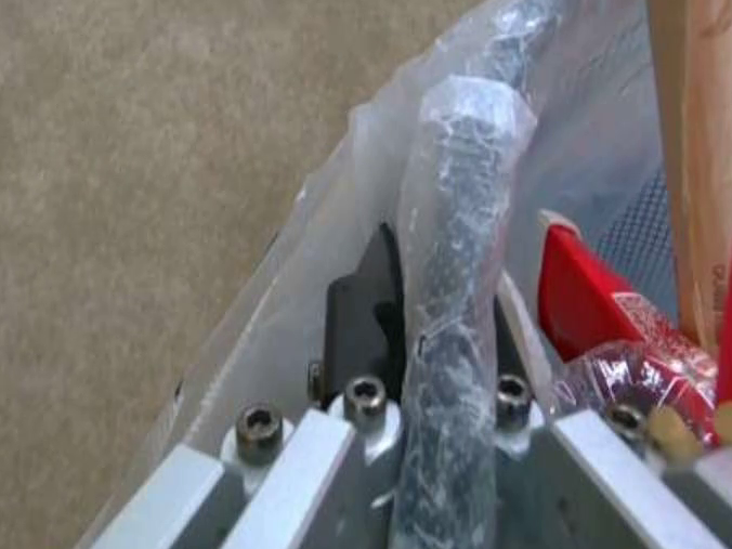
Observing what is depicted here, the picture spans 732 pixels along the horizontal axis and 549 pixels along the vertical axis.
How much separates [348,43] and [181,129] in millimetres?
226

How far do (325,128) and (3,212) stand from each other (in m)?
0.32

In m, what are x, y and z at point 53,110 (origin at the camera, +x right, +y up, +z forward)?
(-0.332, 0.131, 0.555)

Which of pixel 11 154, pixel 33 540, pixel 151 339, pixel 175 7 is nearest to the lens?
pixel 33 540

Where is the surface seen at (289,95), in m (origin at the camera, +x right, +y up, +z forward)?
(-0.087, 0.155, 0.611)

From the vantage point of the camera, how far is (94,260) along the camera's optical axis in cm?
48.3

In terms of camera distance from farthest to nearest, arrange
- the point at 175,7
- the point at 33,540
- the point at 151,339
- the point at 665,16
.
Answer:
the point at 175,7, the point at 151,339, the point at 33,540, the point at 665,16

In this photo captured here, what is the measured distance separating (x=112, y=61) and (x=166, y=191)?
0.540 feet

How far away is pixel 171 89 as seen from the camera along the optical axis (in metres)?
0.59

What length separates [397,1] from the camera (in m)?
0.72

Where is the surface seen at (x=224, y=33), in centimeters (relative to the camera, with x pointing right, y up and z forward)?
(-17.2, 22.2, 64.4)

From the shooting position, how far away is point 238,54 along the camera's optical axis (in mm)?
632

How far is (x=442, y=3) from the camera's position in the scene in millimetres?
731

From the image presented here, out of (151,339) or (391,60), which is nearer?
(151,339)

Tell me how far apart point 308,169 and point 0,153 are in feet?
1.01

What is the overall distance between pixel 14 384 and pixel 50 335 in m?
0.04

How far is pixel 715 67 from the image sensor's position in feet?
0.33

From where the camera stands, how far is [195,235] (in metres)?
0.51

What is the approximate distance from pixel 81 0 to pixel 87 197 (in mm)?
244

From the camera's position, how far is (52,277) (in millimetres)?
469

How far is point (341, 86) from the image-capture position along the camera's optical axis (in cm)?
63.0

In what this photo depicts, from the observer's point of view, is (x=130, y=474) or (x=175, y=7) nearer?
(x=130, y=474)

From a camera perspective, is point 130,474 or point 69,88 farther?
point 69,88
